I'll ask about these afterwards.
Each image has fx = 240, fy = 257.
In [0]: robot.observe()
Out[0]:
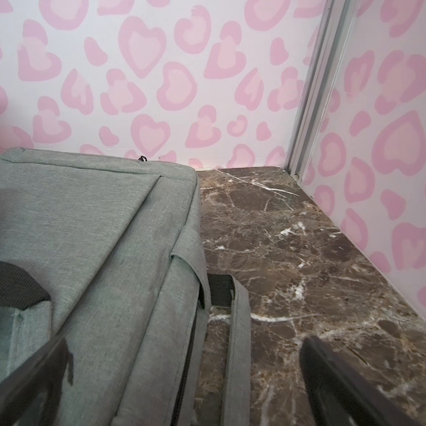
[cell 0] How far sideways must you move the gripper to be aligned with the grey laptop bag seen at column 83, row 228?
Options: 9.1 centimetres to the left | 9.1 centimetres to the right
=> 9.1 centimetres to the left
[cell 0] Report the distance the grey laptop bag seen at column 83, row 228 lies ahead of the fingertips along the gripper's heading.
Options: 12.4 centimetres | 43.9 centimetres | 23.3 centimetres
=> 12.4 centimetres
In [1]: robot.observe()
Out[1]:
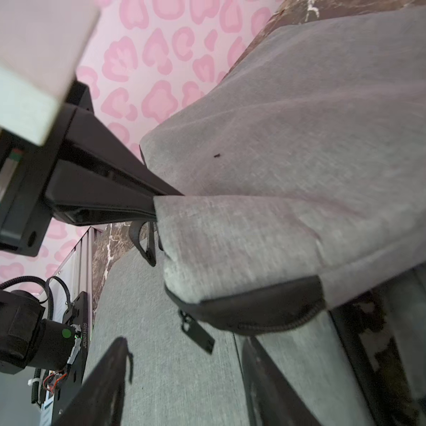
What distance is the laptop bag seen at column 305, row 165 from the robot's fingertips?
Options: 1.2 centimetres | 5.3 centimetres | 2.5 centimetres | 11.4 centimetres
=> 11.4 centimetres
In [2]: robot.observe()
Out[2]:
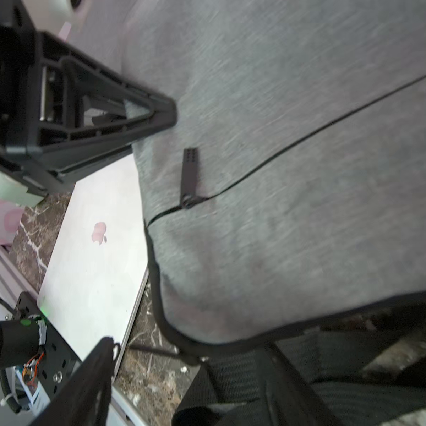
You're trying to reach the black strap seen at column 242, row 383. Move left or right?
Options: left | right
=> right
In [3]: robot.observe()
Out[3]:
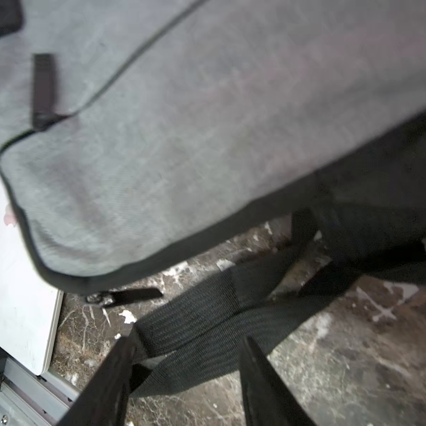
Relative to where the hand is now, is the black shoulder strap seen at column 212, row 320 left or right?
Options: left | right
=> right
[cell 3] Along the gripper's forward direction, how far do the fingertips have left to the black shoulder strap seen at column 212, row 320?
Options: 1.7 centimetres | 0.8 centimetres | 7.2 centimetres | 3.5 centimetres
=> 7.2 centimetres
